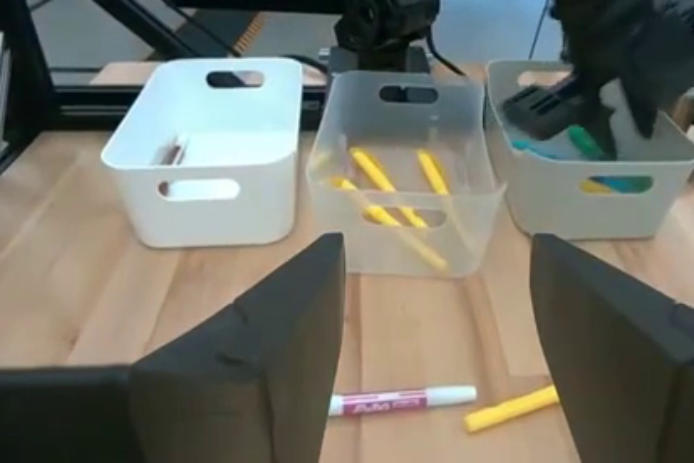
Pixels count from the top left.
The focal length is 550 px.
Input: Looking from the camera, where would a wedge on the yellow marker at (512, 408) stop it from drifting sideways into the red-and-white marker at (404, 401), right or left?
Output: left
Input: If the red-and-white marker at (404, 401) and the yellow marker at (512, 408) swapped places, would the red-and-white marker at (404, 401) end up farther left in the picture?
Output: no
